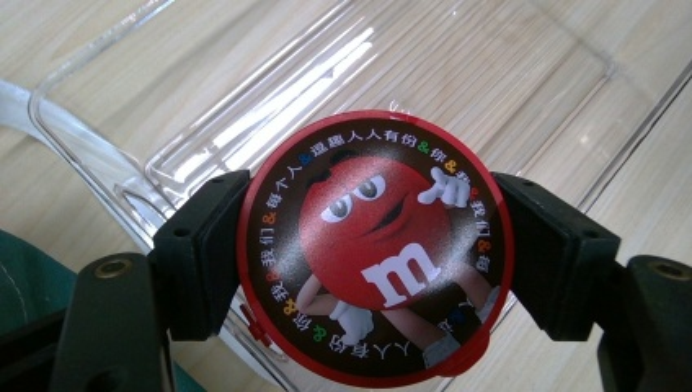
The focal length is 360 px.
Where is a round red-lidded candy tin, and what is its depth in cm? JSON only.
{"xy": [376, 247], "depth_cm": 6.9}
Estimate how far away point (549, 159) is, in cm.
20.9
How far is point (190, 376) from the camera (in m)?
0.17
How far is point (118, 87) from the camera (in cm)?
19.9
